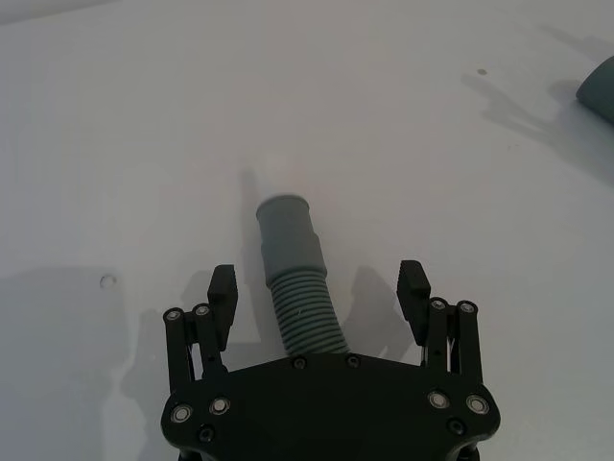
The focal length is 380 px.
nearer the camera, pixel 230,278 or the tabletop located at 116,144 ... pixel 230,278
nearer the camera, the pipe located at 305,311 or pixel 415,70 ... pipe located at 305,311
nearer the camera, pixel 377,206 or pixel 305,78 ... pixel 377,206
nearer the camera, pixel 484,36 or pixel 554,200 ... pixel 554,200
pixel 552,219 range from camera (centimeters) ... 21.3
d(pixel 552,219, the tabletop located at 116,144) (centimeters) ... 24.7
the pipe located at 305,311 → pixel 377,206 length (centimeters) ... 7.8
